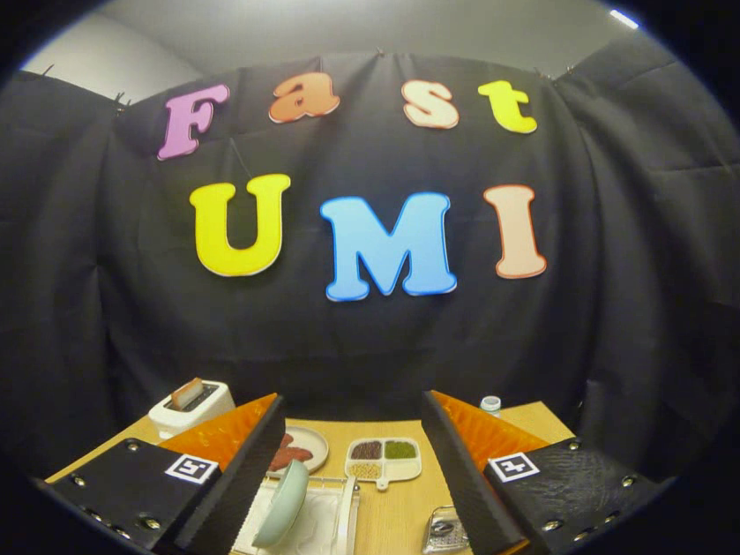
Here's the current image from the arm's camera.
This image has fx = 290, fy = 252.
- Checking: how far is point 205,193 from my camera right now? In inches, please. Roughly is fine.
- 27 inches
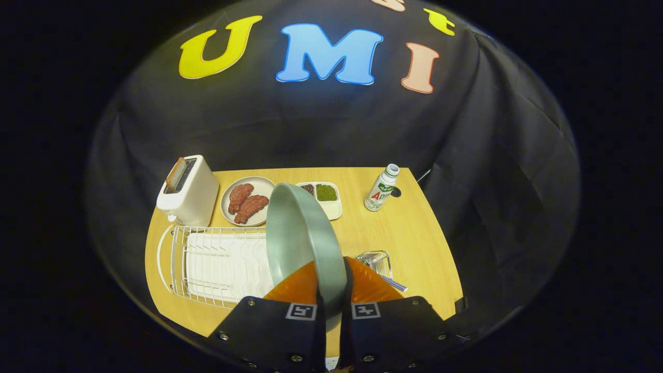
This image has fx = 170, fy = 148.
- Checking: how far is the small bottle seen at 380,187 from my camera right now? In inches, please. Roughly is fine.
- 18 inches
